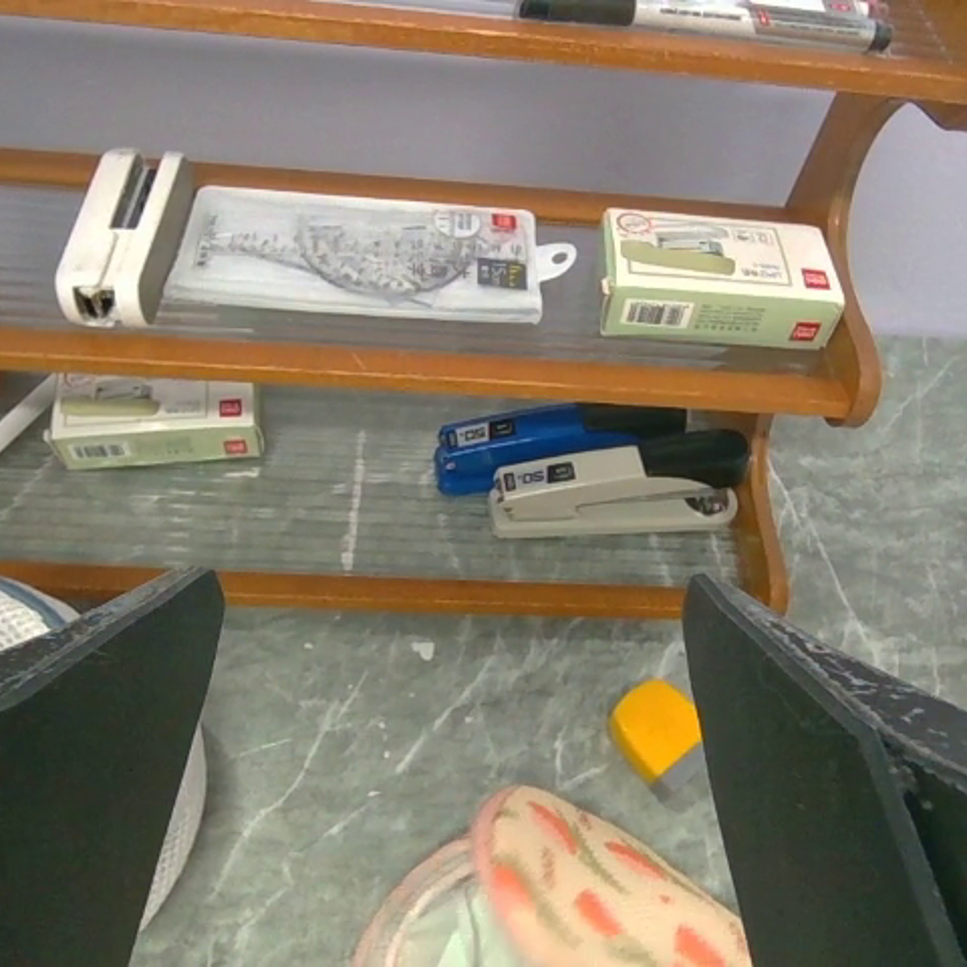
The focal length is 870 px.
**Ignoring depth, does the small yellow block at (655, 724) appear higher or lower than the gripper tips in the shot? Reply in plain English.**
In the shot, the small yellow block at (655, 724) appears lower than the gripper tips.

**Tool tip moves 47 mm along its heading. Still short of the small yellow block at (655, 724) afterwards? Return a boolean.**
true

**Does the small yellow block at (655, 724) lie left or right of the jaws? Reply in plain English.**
I'm going with right.

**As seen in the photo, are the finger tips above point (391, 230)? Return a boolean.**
False.

